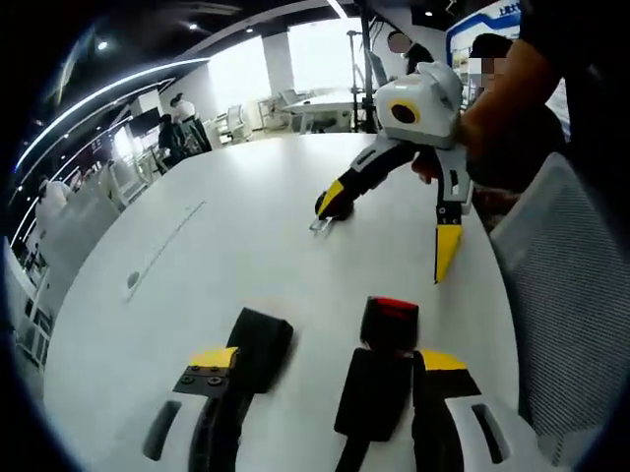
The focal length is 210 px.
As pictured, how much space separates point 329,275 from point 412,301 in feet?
0.323

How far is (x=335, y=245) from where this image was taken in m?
0.271

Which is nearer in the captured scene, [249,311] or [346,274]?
[249,311]

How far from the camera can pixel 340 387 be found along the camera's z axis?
15.5 centimetres

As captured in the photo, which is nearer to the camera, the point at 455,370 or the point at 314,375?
the point at 455,370

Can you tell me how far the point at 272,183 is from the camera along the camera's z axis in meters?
0.417

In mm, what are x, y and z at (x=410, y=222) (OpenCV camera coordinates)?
(125, -45, 286)

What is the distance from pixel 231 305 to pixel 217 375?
0.167 meters

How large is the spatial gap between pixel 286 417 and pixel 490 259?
30.8 centimetres

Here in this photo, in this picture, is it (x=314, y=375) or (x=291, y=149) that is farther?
(x=291, y=149)

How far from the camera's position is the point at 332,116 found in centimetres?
229.1

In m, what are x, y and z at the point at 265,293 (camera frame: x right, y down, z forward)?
(-0.070, 0.046, 0.231)

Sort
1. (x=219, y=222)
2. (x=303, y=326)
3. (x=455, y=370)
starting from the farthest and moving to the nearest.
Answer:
(x=219, y=222)
(x=303, y=326)
(x=455, y=370)

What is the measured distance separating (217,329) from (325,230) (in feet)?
0.632

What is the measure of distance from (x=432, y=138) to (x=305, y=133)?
211.5 centimetres

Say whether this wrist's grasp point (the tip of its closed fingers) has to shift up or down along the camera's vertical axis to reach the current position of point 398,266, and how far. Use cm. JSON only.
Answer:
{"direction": "up", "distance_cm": 4.2}

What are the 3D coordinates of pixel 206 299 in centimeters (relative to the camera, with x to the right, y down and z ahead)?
(-15.4, 5.9, 23.2)

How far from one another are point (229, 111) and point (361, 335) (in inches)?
173.87

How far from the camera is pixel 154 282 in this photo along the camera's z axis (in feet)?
0.854

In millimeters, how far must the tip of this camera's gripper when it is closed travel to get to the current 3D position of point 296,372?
79

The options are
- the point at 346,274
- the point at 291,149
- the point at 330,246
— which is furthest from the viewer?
the point at 291,149

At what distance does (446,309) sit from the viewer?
19.1 cm

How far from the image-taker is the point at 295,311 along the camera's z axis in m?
0.212

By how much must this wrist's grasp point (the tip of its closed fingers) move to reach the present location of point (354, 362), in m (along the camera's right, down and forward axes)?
(0.019, 0.026, 0.029)

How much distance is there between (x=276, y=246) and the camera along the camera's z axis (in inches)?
11.11

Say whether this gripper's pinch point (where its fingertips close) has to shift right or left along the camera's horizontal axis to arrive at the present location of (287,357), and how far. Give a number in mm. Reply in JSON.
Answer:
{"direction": "left", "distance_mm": 40}

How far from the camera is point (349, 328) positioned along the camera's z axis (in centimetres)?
19.3
